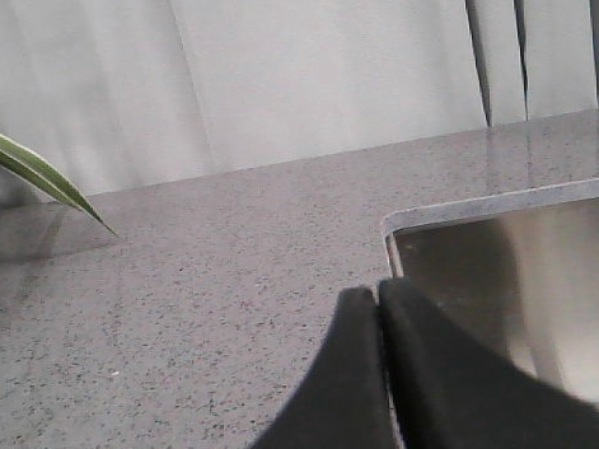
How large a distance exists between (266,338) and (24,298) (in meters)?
0.21

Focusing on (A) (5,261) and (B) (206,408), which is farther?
(A) (5,261)

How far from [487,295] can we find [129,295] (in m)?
0.25

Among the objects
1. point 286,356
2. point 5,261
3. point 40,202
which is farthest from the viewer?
point 40,202

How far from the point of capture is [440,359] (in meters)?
0.08

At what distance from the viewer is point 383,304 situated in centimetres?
10.4

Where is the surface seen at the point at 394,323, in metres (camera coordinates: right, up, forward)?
(0.014, -0.015, 0.094)

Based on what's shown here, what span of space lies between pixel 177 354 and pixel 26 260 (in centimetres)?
24.2

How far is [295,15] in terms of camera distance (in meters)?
0.59

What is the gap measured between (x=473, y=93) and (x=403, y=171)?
124 millimetres

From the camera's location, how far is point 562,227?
45.5 centimetres

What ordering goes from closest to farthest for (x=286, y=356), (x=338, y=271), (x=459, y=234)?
(x=286, y=356) < (x=338, y=271) < (x=459, y=234)

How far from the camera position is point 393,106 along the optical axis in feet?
2.01

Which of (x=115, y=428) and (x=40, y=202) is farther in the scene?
(x=40, y=202)

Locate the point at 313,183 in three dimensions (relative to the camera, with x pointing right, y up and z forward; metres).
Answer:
(0.013, 0.037, 0.560)

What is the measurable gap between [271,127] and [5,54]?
267mm

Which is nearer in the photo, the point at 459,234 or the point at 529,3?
the point at 459,234

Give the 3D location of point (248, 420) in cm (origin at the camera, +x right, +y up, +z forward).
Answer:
(-2.3, -9.0, 29.5)

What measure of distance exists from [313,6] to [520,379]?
555mm

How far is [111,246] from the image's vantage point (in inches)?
20.62

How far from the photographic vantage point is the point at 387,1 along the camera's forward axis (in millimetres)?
576

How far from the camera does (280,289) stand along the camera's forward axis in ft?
1.31

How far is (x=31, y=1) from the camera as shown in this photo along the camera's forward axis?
1.948 ft
